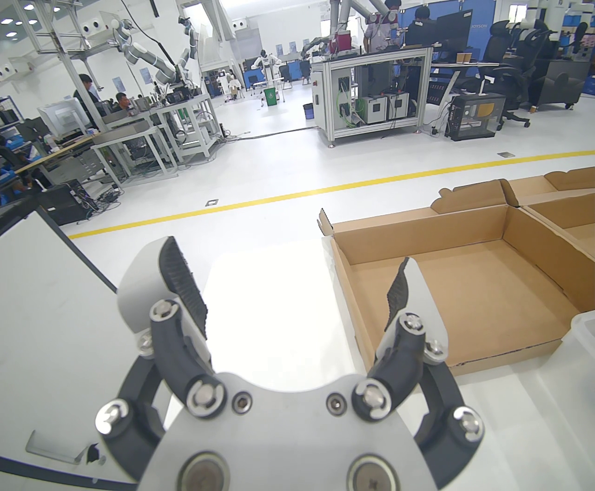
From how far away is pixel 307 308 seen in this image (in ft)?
1.184

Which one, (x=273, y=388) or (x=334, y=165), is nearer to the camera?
(x=273, y=388)

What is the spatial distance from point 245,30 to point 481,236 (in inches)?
283.56

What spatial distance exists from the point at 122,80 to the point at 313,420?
578.7cm

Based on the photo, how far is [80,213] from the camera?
101.44 inches

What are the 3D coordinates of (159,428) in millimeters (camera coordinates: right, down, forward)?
(-41, 56, 66)

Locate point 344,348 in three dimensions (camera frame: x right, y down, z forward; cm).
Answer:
(7.5, 13.8, 30.4)

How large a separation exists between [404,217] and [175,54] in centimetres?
472.4

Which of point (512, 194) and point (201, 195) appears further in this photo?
point (201, 195)

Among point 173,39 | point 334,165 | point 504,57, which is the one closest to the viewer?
point 334,165

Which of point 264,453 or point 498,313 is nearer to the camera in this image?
point 264,453

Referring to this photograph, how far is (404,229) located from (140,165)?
174.25 inches

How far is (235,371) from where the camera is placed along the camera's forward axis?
301 mm

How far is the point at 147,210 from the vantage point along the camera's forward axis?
2.440 meters

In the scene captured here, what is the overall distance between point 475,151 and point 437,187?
2.992 ft

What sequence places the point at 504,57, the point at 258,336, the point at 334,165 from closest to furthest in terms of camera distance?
1. the point at 258,336
2. the point at 334,165
3. the point at 504,57

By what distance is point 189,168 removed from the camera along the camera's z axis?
3211mm

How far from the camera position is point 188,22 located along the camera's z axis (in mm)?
3027

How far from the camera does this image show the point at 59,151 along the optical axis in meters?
2.539

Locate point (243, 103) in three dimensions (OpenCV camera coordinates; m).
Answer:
(-1.221, -3.829, 5.764)

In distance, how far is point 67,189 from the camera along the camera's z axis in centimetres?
240.0

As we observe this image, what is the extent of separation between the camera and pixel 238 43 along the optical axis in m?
5.351

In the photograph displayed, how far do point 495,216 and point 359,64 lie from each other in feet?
9.437
